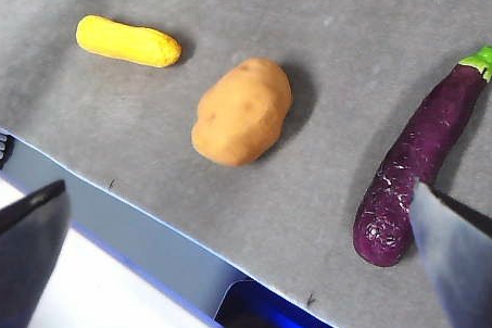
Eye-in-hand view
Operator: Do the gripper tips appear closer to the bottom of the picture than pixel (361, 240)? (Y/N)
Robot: N
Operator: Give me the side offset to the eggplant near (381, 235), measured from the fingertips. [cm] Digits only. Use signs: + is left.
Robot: -8.7
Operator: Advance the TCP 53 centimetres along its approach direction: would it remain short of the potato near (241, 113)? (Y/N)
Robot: N
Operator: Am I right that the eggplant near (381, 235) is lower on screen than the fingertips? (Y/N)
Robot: Y
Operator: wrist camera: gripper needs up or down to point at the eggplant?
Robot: down
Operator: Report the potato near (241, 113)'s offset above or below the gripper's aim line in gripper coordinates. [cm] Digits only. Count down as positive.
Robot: 6.9
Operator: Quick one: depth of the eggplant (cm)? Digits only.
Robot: 30.7
